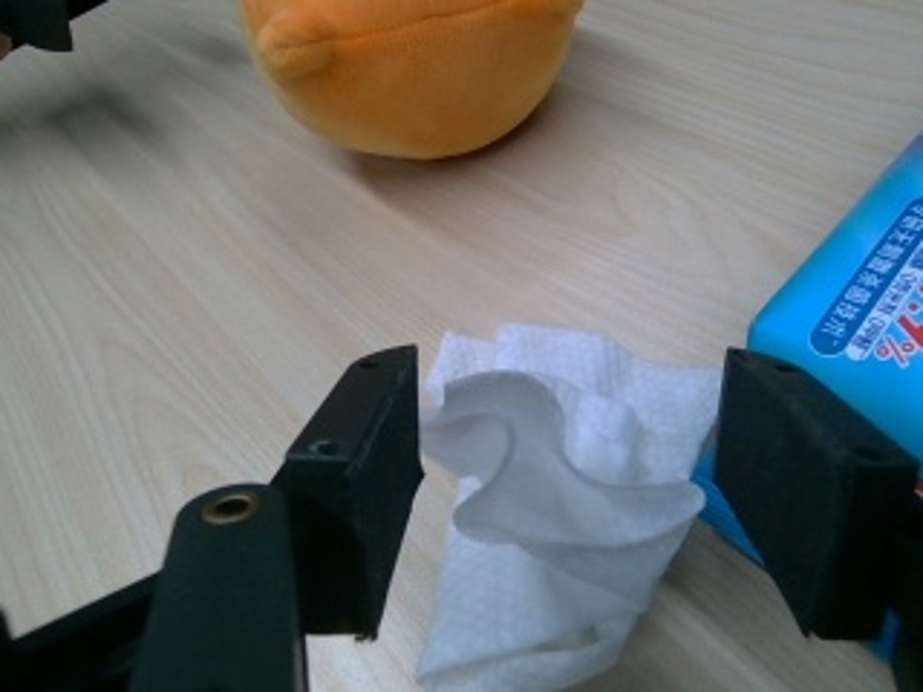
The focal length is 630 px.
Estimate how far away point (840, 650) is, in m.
0.136
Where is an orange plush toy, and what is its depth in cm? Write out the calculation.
Position in the image: (408, 79)
Edges: (269, 79), (552, 79)
Span in the image = 552 − 269 = 283 px
True span ≈ 10.1 cm
Distance = focal length × true span ÷ span in the image = 630 × 10.1 ÷ 283 = 22.5 cm
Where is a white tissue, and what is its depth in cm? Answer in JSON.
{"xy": [586, 543], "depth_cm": 12.0}
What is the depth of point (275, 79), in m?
0.213
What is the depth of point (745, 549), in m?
0.145
